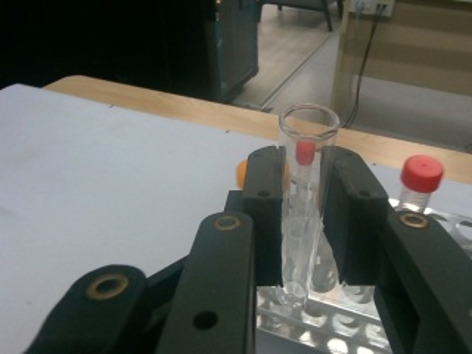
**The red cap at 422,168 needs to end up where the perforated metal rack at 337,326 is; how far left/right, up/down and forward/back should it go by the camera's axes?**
4.4 cm to the left / 9.4 cm down / 1.6 cm forward

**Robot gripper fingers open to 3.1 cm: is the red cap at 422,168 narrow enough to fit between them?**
yes

